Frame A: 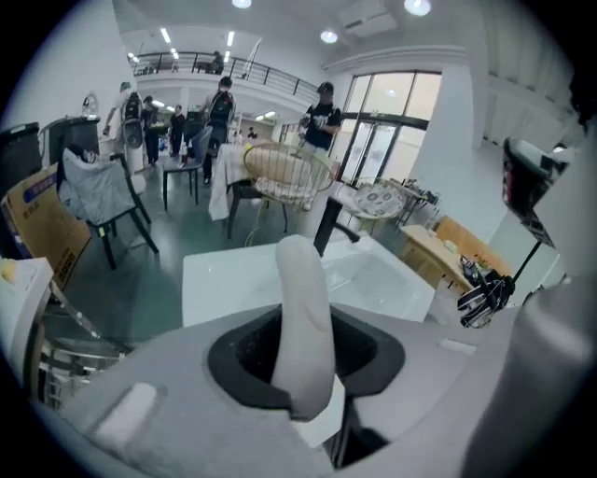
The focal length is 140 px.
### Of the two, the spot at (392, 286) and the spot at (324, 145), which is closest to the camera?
spot at (392, 286)

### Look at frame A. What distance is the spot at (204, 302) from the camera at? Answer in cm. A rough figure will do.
21

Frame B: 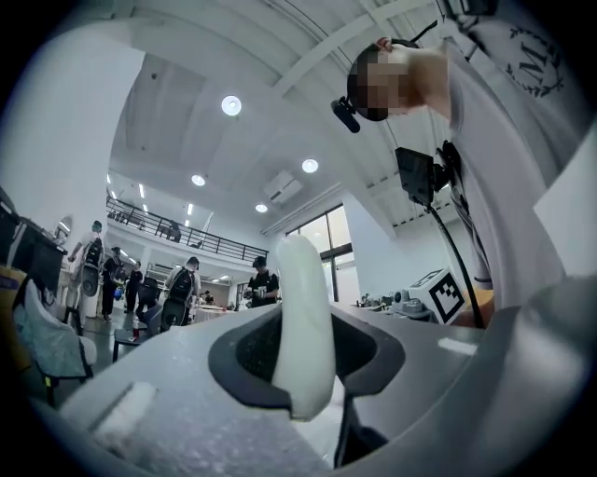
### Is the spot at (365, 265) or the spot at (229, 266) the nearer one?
spot at (365, 265)

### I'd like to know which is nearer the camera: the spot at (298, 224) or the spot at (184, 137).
spot at (184, 137)

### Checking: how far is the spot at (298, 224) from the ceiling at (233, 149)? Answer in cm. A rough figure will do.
409

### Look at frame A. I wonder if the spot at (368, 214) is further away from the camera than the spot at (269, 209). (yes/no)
no

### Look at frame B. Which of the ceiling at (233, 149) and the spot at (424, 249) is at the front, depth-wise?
spot at (424, 249)

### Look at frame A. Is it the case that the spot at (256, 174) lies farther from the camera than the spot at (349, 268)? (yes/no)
yes

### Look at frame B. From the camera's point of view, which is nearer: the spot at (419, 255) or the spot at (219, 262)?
spot at (419, 255)

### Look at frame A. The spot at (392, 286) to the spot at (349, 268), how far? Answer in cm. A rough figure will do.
17

